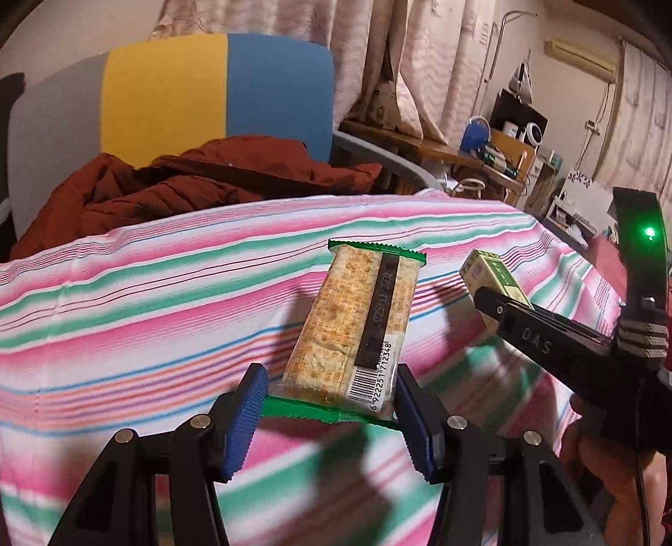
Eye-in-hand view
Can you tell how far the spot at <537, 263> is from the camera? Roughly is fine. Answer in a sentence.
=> The camera depth at the spot at <537, 263> is 35 centimetres.
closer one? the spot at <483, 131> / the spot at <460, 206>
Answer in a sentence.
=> The nearer to the camera, of the spot at <483, 131> and the spot at <460, 206>, is the spot at <460, 206>.
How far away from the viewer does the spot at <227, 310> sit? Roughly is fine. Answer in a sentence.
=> In this image, the depth of the spot at <227, 310> is roughly 17 centimetres.
